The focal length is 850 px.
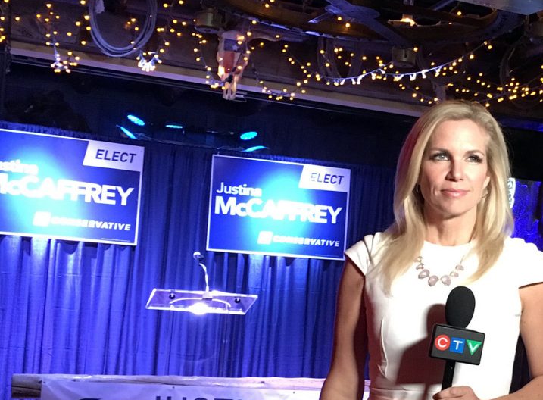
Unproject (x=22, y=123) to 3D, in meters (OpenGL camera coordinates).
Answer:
(-1.96, 0.61, -6.65)

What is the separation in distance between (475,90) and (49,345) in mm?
3805

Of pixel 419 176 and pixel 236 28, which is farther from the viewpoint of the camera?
pixel 236 28

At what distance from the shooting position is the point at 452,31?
3.68m

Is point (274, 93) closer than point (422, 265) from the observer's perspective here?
No

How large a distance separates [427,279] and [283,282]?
19.3ft

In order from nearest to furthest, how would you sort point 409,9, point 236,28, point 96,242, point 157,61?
point 409,9 → point 236,28 → point 157,61 → point 96,242

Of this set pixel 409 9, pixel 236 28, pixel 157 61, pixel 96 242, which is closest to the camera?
pixel 409 9

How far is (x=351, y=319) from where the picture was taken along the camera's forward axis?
150 centimetres

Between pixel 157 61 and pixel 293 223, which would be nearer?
pixel 157 61

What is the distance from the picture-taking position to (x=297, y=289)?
7.28 metres

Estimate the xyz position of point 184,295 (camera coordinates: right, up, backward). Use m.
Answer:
(-0.55, -0.60, -5.32)

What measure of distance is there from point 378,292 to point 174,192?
5.63m

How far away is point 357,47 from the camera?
4.80 metres

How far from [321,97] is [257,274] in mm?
1637

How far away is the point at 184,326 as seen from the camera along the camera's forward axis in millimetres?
6972

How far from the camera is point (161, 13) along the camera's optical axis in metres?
5.27

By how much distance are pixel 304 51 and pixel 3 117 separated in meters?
2.22

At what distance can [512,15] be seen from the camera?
3.33m

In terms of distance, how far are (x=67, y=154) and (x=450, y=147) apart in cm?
548

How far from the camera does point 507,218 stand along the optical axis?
4.81 feet

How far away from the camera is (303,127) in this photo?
298 inches

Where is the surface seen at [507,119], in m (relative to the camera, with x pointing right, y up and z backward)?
(1.93, 0.66, -6.91)
